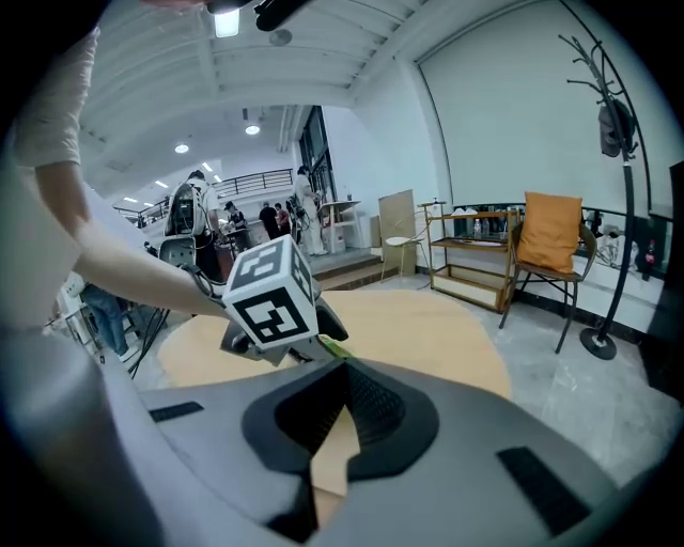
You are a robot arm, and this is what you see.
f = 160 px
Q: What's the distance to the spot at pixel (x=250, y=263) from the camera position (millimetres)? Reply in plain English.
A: The spot at pixel (x=250, y=263) appears at a camera distance of 142 millimetres.
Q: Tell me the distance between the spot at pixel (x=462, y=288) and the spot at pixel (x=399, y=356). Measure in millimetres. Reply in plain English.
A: From the spot at pixel (x=462, y=288) to the spot at pixel (x=399, y=356) it is 1199 millimetres.
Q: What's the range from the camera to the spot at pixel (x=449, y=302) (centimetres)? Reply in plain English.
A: The spot at pixel (x=449, y=302) appears at a camera distance of 38.3 centimetres.
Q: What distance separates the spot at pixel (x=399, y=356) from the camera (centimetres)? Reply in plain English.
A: From the lens, the spot at pixel (x=399, y=356) is about 26.0 centimetres away.
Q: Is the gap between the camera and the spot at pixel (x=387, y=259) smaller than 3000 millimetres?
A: yes
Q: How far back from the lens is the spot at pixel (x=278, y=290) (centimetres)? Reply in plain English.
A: The depth of the spot at pixel (x=278, y=290) is 12.1 centimetres.
